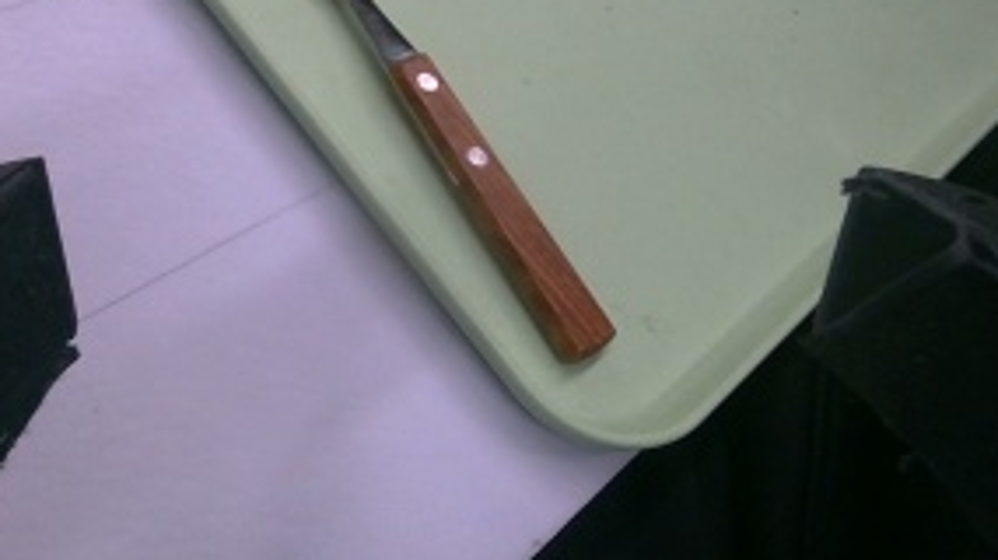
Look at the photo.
Tip to tip, the wooden handle at x=565, y=309 measures about 4 inches.
The wooden handle at x=565, y=309 has a depth from the camera of 8 inches.
